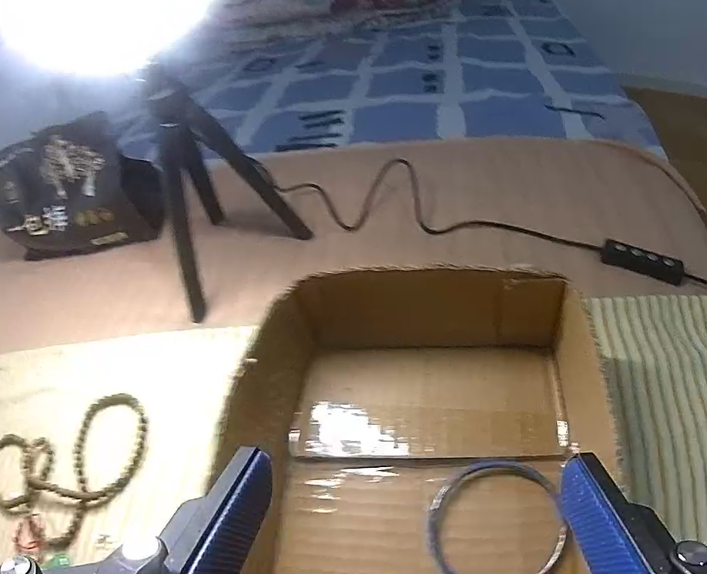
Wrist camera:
Which one's further back, point (x=496, y=43) or the black tripod? Answer in a sentence. Of point (x=496, y=43) and the black tripod, the camera is farther from point (x=496, y=43).
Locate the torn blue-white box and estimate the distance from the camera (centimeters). I can't see the torn blue-white box here.
How far does the camera sit from point (x=260, y=358)? A rough figure will do. Tell me briefly. The estimated depth of point (x=260, y=358) from the camera is 25cm.
